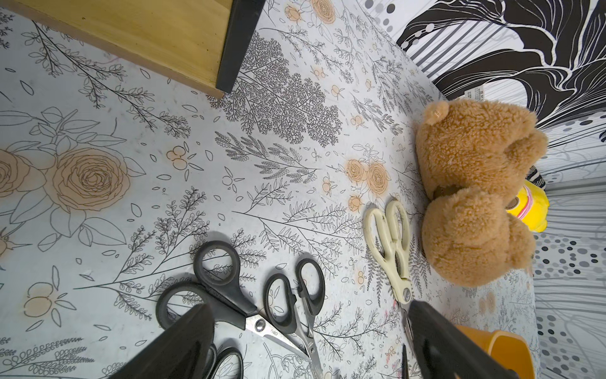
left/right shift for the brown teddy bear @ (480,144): 22 cm to the right.
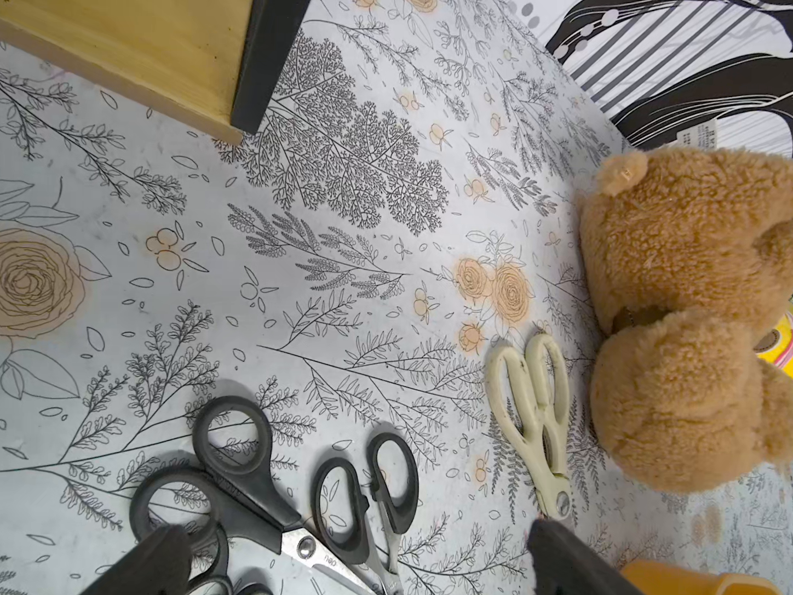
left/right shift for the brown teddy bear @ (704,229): 24 cm to the right.
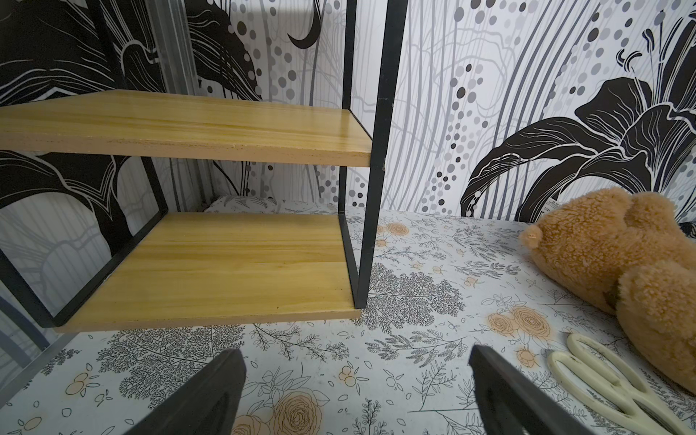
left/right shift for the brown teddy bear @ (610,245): 30 cm to the right.
